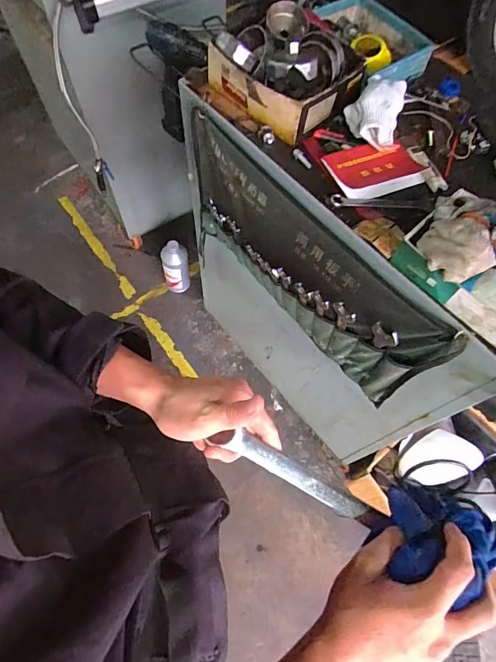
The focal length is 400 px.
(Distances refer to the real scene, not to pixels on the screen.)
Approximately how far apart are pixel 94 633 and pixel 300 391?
3.152 ft

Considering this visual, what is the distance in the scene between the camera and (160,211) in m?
1.560

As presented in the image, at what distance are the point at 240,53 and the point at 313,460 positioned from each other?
1.189 metres

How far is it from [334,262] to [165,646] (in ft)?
1.663

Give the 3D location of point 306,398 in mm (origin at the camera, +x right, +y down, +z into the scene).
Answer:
(166, 192, 1126)

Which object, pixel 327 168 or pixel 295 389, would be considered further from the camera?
pixel 295 389

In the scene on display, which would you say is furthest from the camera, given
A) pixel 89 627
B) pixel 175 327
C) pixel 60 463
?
pixel 175 327

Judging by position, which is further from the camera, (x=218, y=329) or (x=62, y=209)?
(x=62, y=209)

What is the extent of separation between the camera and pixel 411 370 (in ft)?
1.994

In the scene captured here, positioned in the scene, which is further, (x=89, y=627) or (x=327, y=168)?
(x=327, y=168)

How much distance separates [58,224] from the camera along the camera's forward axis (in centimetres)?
180.5

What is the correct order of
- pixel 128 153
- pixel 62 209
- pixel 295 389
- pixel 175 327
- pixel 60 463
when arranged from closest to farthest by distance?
pixel 60 463 → pixel 295 389 → pixel 128 153 → pixel 175 327 → pixel 62 209

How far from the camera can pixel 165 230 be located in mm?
1615

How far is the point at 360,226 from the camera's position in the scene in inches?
22.61

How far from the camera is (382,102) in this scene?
613 millimetres

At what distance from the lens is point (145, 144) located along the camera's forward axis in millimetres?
1322

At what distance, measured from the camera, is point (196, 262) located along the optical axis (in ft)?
5.548

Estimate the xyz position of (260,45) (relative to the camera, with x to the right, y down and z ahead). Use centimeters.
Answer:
(2.2, -48.0, 66.9)

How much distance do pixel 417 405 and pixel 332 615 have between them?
18.03 inches

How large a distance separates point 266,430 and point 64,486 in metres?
0.169

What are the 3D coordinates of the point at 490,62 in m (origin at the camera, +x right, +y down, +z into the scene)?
(1.148, -1.273, 1.888)

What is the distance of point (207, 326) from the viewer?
5.049ft

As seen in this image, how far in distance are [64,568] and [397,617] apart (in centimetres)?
23.8
